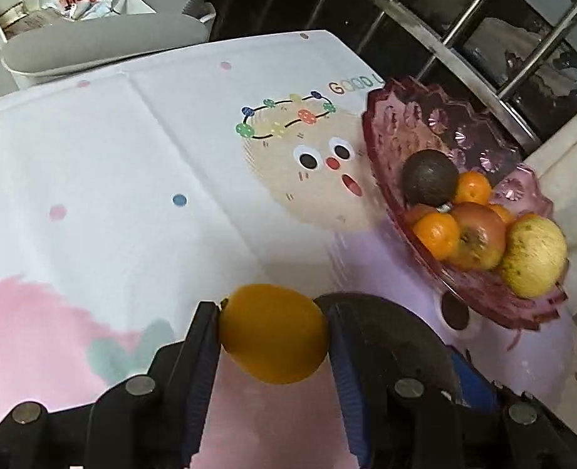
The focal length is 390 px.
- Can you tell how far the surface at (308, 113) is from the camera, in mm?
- 386 mm.
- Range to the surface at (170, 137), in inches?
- 11.9 in.
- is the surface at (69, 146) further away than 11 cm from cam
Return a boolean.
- True
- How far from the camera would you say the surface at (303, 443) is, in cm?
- 22.5 cm.
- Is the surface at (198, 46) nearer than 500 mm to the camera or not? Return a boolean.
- True
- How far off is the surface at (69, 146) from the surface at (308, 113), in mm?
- 236 mm.
